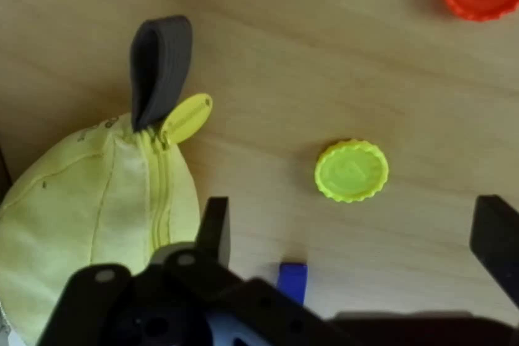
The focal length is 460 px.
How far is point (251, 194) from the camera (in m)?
0.220
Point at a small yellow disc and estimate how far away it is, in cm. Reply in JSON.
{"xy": [352, 170], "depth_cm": 20.1}
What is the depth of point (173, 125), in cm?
16.1
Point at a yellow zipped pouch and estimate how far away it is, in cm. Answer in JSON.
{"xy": [98, 202], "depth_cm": 17.1}
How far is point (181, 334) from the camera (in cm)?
11.6
